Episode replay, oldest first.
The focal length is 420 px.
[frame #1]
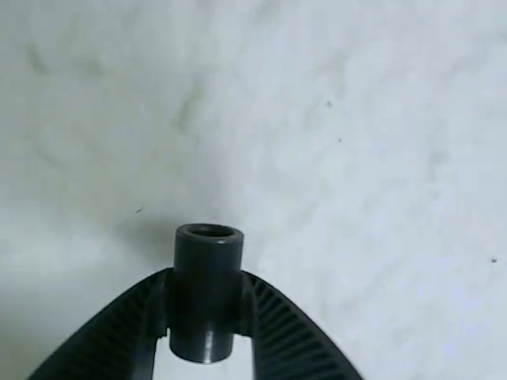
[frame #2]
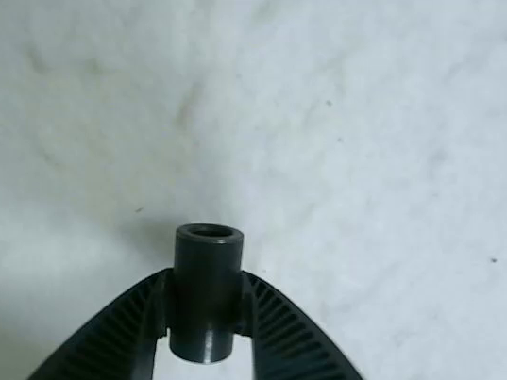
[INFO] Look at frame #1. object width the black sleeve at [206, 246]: 2 cm.
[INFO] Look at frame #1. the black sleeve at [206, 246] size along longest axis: 4 cm.
